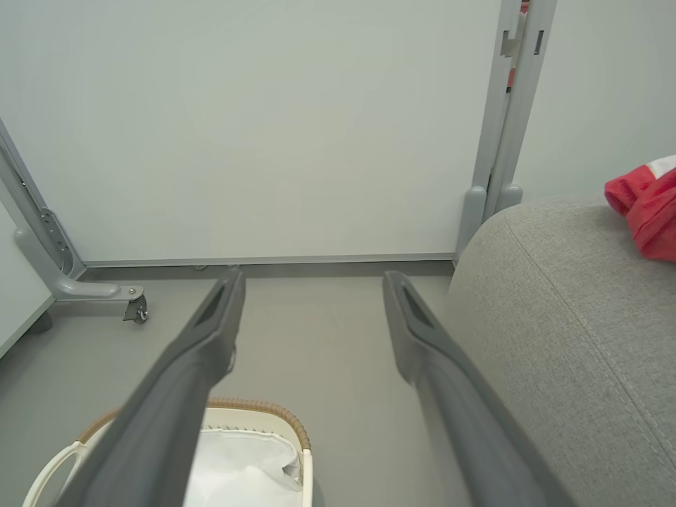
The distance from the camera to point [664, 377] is 23.7 cm.
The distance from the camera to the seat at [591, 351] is 27.6 cm.
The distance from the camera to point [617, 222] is 37.2 cm.
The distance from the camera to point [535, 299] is 34.4 cm.
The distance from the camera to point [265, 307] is 83.1 cm.
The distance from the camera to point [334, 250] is 84.0 cm.
